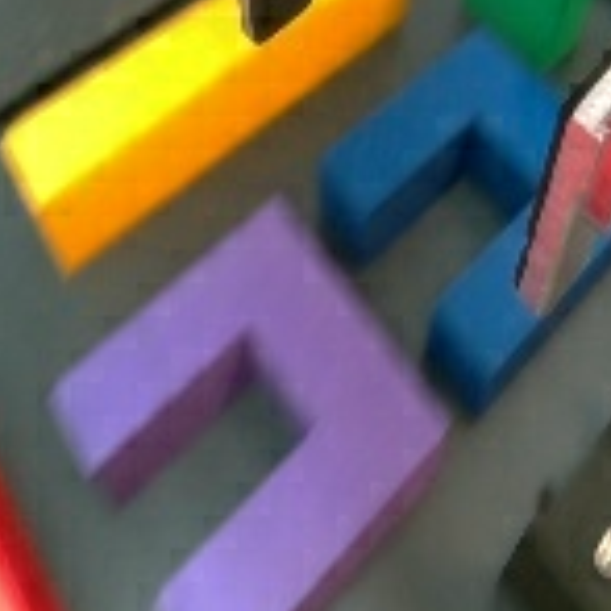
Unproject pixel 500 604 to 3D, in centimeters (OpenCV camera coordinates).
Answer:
(6.8, 7.8, 22.7)

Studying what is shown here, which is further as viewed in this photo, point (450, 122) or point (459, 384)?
point (450, 122)

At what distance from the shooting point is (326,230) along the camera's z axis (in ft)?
0.964

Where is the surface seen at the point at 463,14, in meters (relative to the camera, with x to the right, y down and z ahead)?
(0.087, -0.120, 0.347)

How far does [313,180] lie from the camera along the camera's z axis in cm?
30.6

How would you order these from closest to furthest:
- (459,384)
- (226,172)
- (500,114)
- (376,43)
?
1. (459,384)
2. (500,114)
3. (226,172)
4. (376,43)

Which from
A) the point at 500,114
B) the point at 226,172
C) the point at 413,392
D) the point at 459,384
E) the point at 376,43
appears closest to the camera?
the point at 413,392

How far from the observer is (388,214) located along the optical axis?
27.2 cm

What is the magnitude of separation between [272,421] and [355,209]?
71 millimetres

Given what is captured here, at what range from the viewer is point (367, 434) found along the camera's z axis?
223mm

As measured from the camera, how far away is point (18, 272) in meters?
0.294

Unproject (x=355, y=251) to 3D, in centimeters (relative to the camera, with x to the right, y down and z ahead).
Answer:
(2.2, -1.8, 28.0)

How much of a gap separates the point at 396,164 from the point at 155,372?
0.115 metres

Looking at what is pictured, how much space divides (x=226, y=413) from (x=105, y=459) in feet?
0.166

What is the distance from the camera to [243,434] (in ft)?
0.846

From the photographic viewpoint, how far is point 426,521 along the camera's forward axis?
9.46 inches

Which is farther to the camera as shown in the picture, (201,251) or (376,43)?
(376,43)

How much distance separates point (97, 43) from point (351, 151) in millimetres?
152

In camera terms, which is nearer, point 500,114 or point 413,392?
point 413,392

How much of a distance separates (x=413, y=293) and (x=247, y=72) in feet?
0.348

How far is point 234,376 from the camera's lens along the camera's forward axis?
0.837 feet

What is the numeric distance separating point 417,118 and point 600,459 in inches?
5.04

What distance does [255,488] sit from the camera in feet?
0.818
